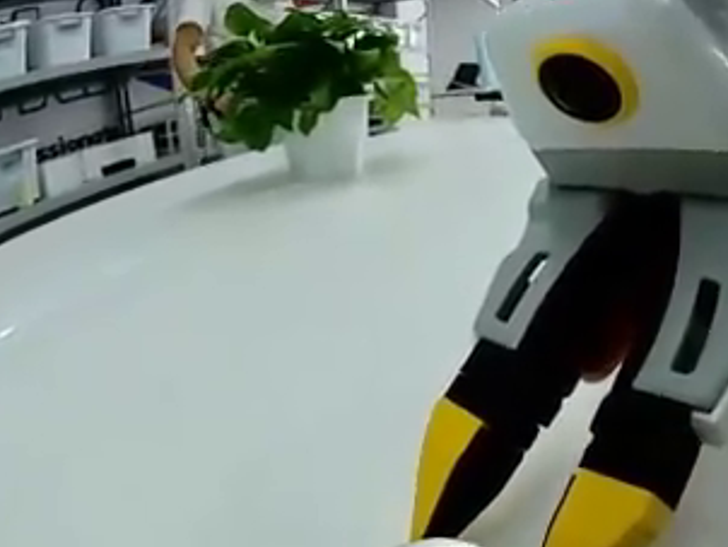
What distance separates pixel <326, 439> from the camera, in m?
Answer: 0.208 m
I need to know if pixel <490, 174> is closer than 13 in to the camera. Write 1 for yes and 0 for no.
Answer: 0
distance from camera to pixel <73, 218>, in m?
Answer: 0.959 m
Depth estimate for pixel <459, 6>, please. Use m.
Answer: 4.826 m
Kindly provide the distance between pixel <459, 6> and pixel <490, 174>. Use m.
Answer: 4.988 m
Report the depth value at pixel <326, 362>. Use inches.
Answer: 10.6 in
